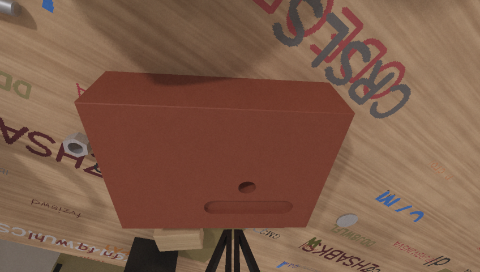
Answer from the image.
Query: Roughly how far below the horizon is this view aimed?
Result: 53°
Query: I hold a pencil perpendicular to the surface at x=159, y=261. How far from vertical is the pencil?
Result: 90°
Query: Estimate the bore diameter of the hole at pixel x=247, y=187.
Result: 0.012 metres
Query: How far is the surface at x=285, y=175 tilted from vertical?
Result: 90°
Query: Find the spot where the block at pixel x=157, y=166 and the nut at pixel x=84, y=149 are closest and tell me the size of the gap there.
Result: 0.024 metres
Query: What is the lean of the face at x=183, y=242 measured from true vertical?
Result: 90°
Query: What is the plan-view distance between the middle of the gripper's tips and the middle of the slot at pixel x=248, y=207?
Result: 0.039 metres
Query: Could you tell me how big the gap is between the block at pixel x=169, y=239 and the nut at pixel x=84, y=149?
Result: 0.104 metres
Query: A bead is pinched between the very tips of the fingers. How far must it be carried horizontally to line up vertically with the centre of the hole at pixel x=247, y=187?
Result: 0.018 metres
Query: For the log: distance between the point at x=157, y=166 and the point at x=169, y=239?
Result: 0.126 metres
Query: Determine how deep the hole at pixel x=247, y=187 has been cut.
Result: 0.008 metres
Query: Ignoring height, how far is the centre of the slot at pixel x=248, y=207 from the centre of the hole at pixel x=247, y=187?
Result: 0.023 metres
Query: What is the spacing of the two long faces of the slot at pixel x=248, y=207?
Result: 0.016 metres
